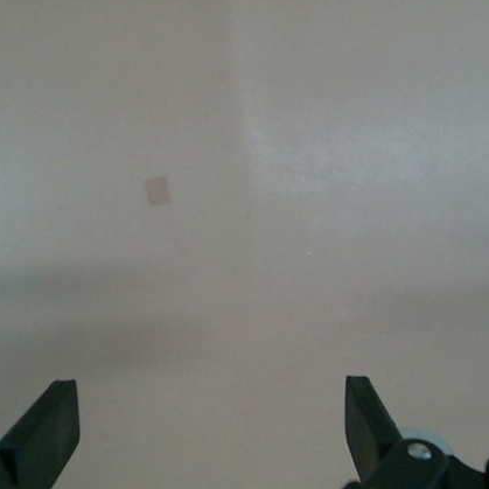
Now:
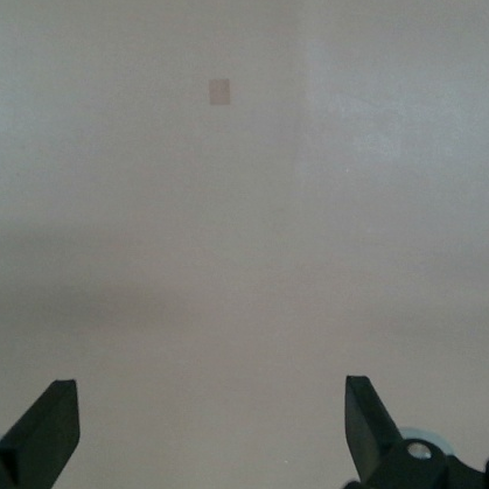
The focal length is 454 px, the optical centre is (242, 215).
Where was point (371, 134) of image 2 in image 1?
[329, 211]
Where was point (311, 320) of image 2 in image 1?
[296, 422]
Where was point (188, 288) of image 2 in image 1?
[155, 408]
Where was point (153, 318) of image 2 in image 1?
[121, 446]
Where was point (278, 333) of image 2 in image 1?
[262, 441]
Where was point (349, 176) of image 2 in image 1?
[312, 259]
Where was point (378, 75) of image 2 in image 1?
[326, 147]
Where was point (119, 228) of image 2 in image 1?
[70, 353]
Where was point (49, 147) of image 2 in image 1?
out of view
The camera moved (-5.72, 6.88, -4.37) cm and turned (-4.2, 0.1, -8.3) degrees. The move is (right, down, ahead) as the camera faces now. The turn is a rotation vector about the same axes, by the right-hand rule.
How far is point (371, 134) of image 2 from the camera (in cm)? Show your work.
In image 1: (329, 211)
Lens distortion: small
With the camera's turn undone = (329, 211) rotated by (4.2, -0.1, 8.3) degrees = (330, 190)
Shift in y = 190 - 134 = 56 px
Pixels from centre = 190 - 215 = -25 px
Depth = (focal length * move down - pixels from centre * move ahead) / shift = (454 * 6.88 - (-25) * (-4.37)) / 56 = (3123.52 - 109.25) / 56 = 3014.27 / 56 = 53.8 cm
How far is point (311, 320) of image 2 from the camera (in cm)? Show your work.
In image 1: (296, 422)
Lens distortion: small
With the camera's turn undone = (296, 422) rotated by (4.2, -0.1, 8.3) degrees = (266, 388)
Shift in y = 388 - 320 = 68 px
Pixels from centre = 388 - 215 = 173 px
Depth = (focal length * move down - pixels from centre * move ahead) / shift = (454 * 6.88 - 173 * (-4.37)) / 68 = (3123.52 - (-756.01)) / 68 = 3879.53 / 68 = 57.1 cm
